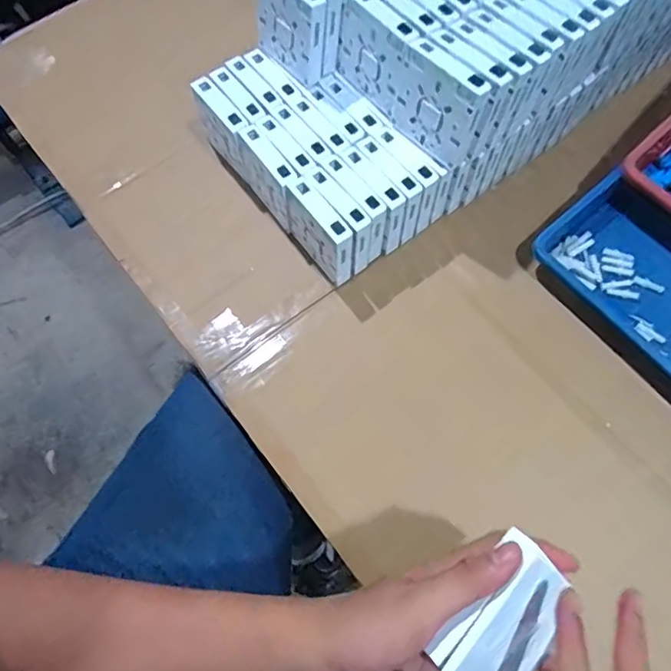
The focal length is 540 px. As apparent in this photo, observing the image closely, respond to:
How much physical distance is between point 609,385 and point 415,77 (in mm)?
370

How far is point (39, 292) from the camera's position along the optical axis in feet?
4.570

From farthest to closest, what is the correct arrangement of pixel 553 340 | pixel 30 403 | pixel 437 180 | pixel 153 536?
1. pixel 30 403
2. pixel 553 340
3. pixel 437 180
4. pixel 153 536

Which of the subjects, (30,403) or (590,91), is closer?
(590,91)

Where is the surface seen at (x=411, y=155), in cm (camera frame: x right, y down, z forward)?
(7.7, -18.1, 54.2)

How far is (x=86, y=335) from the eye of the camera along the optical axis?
1.326 meters

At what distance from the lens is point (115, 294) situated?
52.10 inches

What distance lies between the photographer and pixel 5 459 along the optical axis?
1257mm

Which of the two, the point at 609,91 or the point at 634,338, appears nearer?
the point at 634,338

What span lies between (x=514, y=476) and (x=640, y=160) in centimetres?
35.9

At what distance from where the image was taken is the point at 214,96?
1.922ft

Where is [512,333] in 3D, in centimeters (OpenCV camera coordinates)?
(19.6, -0.2, 59.4)

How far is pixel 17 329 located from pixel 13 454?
1.041 ft

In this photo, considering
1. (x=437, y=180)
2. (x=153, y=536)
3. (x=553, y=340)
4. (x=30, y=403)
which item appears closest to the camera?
(x=153, y=536)

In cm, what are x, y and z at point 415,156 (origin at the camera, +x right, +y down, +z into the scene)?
(8.1, -18.0, 54.0)

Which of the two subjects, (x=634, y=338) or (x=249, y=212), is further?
(x=249, y=212)

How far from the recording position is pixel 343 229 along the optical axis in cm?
51.0

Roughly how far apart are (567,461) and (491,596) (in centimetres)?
33.6

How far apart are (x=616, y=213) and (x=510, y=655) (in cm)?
44.2

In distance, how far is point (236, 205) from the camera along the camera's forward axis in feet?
2.076

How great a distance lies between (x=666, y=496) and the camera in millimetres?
530

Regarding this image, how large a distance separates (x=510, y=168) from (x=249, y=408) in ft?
1.306

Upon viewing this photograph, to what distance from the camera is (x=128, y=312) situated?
1.306m
